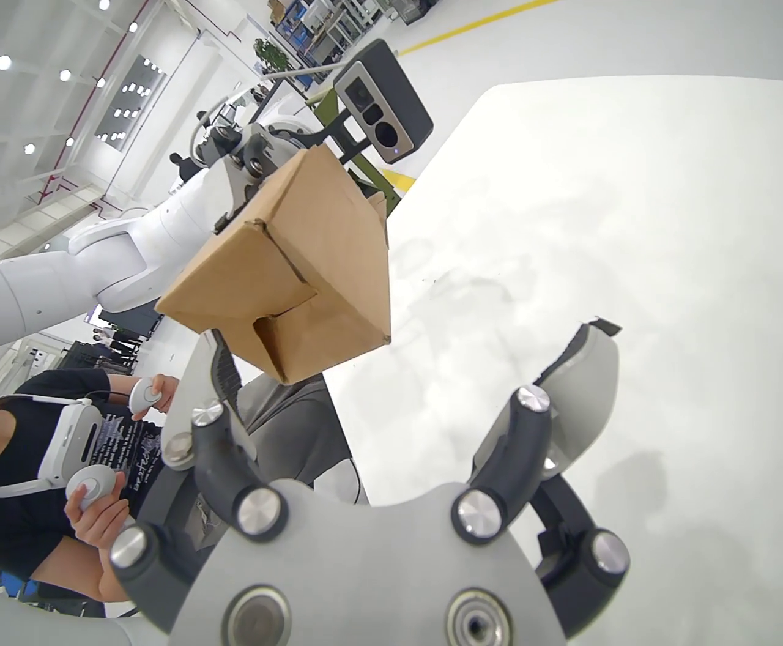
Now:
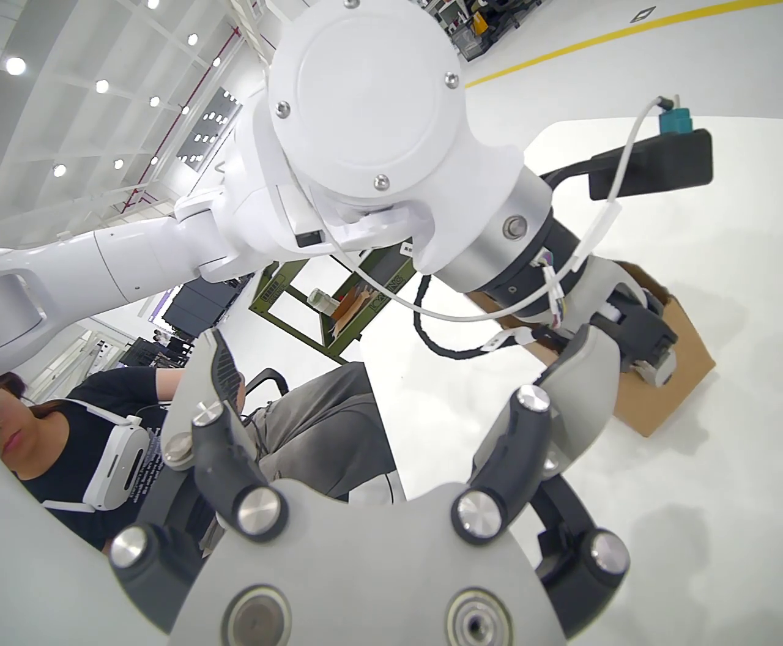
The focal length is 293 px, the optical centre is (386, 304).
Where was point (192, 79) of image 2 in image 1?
[107, 47]
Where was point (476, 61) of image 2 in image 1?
[415, 25]
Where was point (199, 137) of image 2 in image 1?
[119, 112]
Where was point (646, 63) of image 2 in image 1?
[584, 27]
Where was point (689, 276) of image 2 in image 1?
[627, 241]
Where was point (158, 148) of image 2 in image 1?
[73, 127]
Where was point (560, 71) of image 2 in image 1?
[501, 35]
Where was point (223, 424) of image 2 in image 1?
on the gripper
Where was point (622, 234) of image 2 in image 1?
[561, 200]
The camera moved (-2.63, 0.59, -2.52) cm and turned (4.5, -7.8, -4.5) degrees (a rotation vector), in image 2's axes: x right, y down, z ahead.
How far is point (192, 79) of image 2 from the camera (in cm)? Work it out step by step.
Match in image 1: (107, 47)
Lens distortion: too large to triangulate
Estimated depth ≈ 453.5 cm
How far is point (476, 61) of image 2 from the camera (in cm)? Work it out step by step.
Match in image 1: (415, 25)
Lens distortion: too large to triangulate
Estimated depth ≈ 280.0 cm
